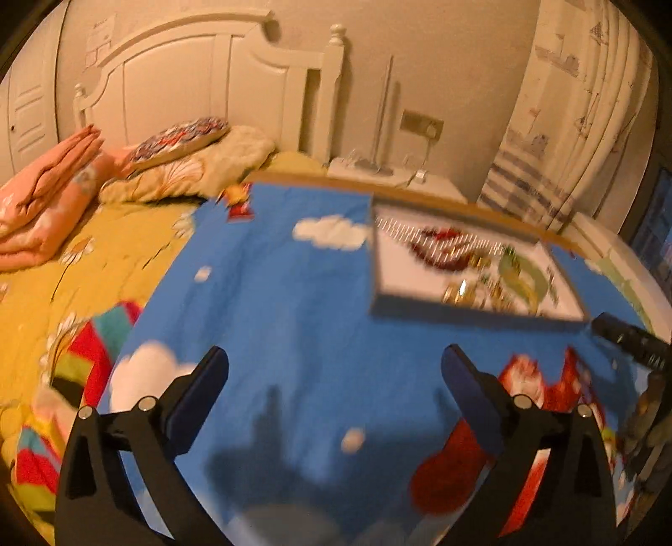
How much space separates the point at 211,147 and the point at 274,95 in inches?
13.83

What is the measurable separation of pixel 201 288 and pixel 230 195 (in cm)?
18.4

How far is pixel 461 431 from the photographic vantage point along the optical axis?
141 mm

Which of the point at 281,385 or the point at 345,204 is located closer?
the point at 281,385

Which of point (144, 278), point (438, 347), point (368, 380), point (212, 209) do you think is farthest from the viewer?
point (144, 278)

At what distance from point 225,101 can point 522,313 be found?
1.156 meters

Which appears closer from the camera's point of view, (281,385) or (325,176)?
(281,385)

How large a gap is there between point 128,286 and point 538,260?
0.719m

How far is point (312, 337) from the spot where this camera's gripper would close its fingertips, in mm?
60

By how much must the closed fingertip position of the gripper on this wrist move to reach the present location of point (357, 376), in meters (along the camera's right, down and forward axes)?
(0.016, 0.034, 0.038)

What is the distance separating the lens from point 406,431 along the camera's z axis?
0.143 metres

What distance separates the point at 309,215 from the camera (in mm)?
309

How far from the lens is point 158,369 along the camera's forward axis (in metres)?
0.140

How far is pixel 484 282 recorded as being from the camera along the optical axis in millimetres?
251

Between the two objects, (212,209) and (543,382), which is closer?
(543,382)

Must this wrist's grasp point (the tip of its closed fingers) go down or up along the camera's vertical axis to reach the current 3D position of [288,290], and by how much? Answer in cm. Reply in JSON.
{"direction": "up", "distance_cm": 2.3}

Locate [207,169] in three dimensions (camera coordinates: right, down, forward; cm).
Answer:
(-35.8, -30.0, 62.1)

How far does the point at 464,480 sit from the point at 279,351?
160 millimetres

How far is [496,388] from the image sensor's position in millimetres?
72

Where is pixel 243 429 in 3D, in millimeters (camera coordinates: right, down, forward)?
(-55, 93, 130)

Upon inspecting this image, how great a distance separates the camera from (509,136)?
0.653 metres

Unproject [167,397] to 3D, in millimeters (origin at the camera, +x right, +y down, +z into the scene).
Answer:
(-56, 41, 66)

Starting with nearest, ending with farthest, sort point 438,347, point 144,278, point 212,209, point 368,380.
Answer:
point 368,380 → point 438,347 → point 212,209 → point 144,278

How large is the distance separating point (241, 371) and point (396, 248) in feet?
0.664

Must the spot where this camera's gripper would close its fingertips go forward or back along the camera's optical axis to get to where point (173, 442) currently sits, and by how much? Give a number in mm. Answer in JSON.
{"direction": "back", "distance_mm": 74}

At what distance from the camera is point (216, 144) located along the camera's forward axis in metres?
0.710

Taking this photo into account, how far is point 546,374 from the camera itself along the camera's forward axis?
176 millimetres
